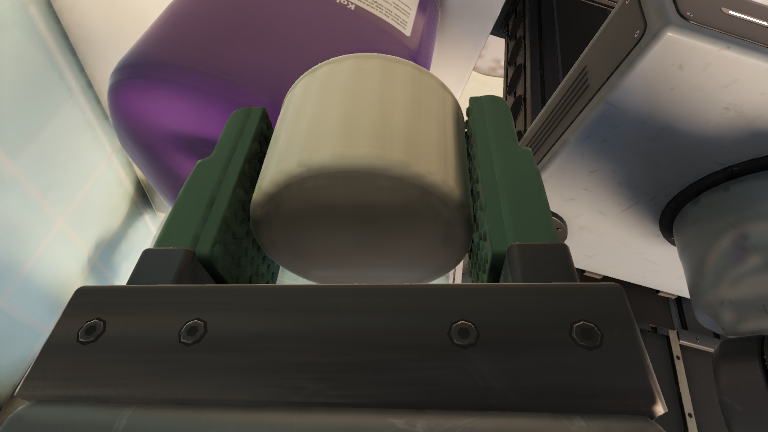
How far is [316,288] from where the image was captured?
0.229 ft

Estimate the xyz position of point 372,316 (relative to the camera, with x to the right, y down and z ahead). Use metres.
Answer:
(-0.002, 0.016, 0.065)

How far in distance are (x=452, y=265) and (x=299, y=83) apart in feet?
0.21

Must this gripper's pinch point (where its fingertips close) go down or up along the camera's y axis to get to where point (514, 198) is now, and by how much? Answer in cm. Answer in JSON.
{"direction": "down", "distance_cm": 1.7}

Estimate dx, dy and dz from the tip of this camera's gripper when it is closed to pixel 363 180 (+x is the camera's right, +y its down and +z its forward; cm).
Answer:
(-0.1, 1.3, -4.3)

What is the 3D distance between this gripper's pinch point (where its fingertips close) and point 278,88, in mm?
95

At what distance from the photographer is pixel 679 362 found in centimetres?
46.2

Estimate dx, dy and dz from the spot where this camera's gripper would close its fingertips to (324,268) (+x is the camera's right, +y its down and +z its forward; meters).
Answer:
(-0.013, 0.035, -0.014)

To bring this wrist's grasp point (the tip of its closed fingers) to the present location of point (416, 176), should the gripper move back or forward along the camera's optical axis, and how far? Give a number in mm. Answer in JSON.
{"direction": "back", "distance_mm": 44}

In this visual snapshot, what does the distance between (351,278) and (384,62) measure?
0.197 feet

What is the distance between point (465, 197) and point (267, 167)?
4.7 centimetres

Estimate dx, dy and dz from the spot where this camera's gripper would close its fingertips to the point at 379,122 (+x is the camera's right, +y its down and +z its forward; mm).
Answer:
(3, 0, -39)

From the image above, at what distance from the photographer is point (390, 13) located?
0.27 meters

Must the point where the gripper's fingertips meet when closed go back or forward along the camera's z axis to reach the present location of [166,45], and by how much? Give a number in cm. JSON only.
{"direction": "forward", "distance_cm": 6.6}

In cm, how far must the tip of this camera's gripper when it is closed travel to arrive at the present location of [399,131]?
4.0

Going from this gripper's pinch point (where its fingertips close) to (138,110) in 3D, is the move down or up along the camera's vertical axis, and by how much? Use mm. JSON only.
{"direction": "up", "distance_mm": 28}

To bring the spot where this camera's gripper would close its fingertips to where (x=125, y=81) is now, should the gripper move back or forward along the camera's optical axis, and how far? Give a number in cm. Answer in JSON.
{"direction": "forward", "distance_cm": 5.9}

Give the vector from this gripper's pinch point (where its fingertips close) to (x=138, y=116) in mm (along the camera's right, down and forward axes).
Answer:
(-109, -25, 59)

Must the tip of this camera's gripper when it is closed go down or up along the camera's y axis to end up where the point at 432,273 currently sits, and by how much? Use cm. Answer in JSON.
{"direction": "down", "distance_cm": 3.7}

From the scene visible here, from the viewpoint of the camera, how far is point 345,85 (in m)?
0.10
